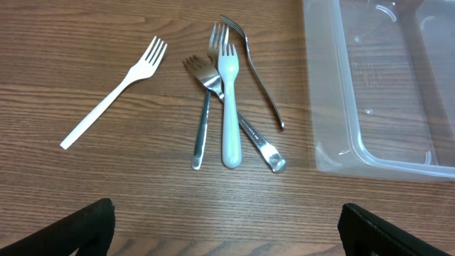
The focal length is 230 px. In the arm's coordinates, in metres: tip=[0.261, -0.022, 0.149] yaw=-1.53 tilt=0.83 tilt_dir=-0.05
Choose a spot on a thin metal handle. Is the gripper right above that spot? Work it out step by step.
Thin metal handle: at (200, 145)
Where the gripper would land: (211, 214)
Error right in the image ≈ -0.016 m
Error up in the image ≈ 0.075 m
Image right, in the arm's axes = (cos(yaw), sin(yaw)) = (cos(-1.53), sin(-1.53)) = (0.041, -0.999)
Image up, in the arm's axes = (-sin(yaw), cos(yaw)) = (0.999, 0.041)
Move = error right · image right + error up · image up = -0.016 · (0.041, -0.999) + 0.075 · (0.999, 0.041) = (0.074, 0.019) m
Target = tip + move = (0.261, -0.022) + (0.074, 0.019) = (0.335, -0.003) m
Distance to move = √(0.074² + 0.019²) = 0.076 m
Lined up (within 0.02 m)? 0.076 ≥ 0.02, so no
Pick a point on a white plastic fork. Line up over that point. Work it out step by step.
White plastic fork: at (228, 59)
Where the gripper would land: (211, 214)
Error right in the image ≈ 0.013 m
Error up in the image ≈ 0.179 m
Image right, in the arm's axes = (cos(yaw), sin(yaw)) = (cos(-1.53), sin(-1.53)) = (0.041, -0.999)
Image up, in the arm's axes = (-sin(yaw), cos(yaw)) = (0.999, 0.041)
Move = error right · image right + error up · image up = 0.013 · (0.041, -0.999) + 0.179 · (0.999, 0.041) = (0.179, -0.006) m
Target = tip + move = (0.261, -0.022) + (0.179, -0.006) = (0.440, -0.028) m
Distance to move = √(0.179² + (-0.006)²) = 0.179 m
Lined up before the move (within 0.02 m)? 0.179 ≥ 0.02, so no
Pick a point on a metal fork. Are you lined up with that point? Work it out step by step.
Metal fork: at (225, 18)
Where the gripper would land: (211, 214)
Error right in the image ≈ 0.010 m
Error up in the image ≈ 0.266 m
Image right, in the arm's axes = (cos(yaw), sin(yaw)) = (cos(-1.53), sin(-1.53)) = (0.041, -0.999)
Image up, in the arm's axes = (-sin(yaw), cos(yaw)) = (0.999, 0.041)
Move = error right · image right + error up · image up = 0.010 · (0.041, -0.999) + 0.266 · (0.999, 0.041) = (0.266, 0.001) m
Target = tip + move = (0.261, -0.022) + (0.266, 0.001) = (0.527, -0.021) m
Distance to move = √(0.266² + 0.001²) = 0.266 m
Lined up (within 0.02 m)? 0.266 ≥ 0.02, so no
